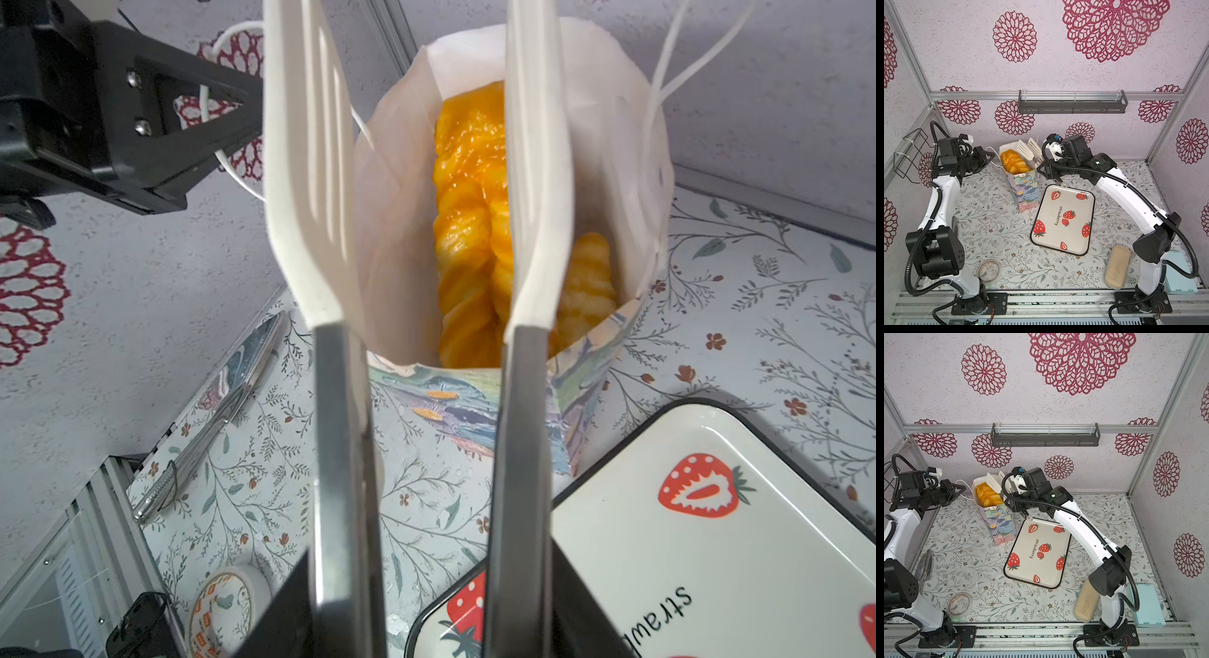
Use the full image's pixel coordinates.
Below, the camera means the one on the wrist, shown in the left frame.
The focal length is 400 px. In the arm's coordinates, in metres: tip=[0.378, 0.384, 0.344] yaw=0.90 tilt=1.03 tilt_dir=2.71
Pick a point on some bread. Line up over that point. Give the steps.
Bread: pixel (471, 211)
Spot straight below the gripper: (436, 546)
Gap right in the picture ~ -0.016 m (as if seen from straight overhead; perspective puts the point's pixel right of the landing spot)
Gap up in the picture ~ 0.198 m
Picture right, in the arm's axes = (cos(yaw), sin(yaw)) = (cos(0.90), sin(0.90)) = (0.622, 0.783)
Picture up, in the arm's axes = (-sin(yaw), cos(yaw)) = (-0.783, 0.622)
Move = gap right * picture right + gap up * picture up = -0.016 * (0.622, 0.783) + 0.198 * (-0.783, 0.622) = (-0.165, 0.111) m
New position = tip + move = (0.378, 0.384) + (-0.165, 0.111) = (0.213, 0.495) m
Distance to move = sqrt((-0.165)**2 + 0.111**2) = 0.199 m
Already lined up (within 0.02 m)? 0.199 >= 0.02, so no
